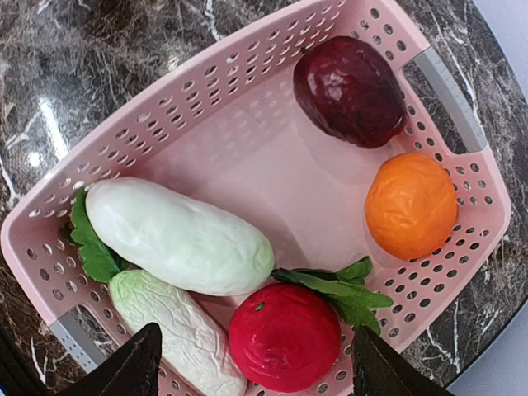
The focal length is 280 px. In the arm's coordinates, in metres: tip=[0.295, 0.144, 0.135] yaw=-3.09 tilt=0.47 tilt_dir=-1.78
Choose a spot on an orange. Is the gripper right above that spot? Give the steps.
Orange: pixel (411, 198)
Spot straight below the gripper: (242, 285)
Offset right in the image ≈ 0.116 m
Offset up in the image ≈ 0.051 m
Image right, in the arm's axes = (cos(yaw), sin(yaw)) = (cos(-3.09), sin(-3.09)) = (-0.999, -0.052)
Image up, in the arm's axes = (-sin(yaw), cos(yaw)) = (0.052, -0.999)
Move = offset right × image right + offset up × image up = 0.116 × (-0.999, -0.052) + 0.051 × (0.052, -0.999) = (-0.113, -0.057) m
Target = tip + move = (0.295, 0.144) + (-0.113, -0.057) = (0.182, 0.087) m
Distance to move = √((-0.113)² + (-0.057)²) = 0.127 m
Lined up (within 0.02 m)? 0.127 ≥ 0.02, so no
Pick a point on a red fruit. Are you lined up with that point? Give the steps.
Red fruit: pixel (285, 332)
Spot straight below the gripper: (242, 285)
Offset right in the image ≈ 0.023 m
Offset up in the image ≈ -0.025 m
Image right, in the arm's axes = (cos(yaw), sin(yaw)) = (cos(-3.09), sin(-3.09)) = (-0.999, -0.052)
Image up, in the arm's axes = (-sin(yaw), cos(yaw)) = (0.052, -0.999)
Move = offset right × image right + offset up × image up = 0.023 × (-0.999, -0.052) + (-0.025) × (0.052, -0.999) = (-0.024, 0.024) m
Target = tip + move = (0.295, 0.144) + (-0.024, 0.024) = (0.271, 0.168) m
Distance to move = √((-0.024)² + 0.024²) = 0.034 m
Lined up (within 0.02 m)? 0.034 ≥ 0.02, so no
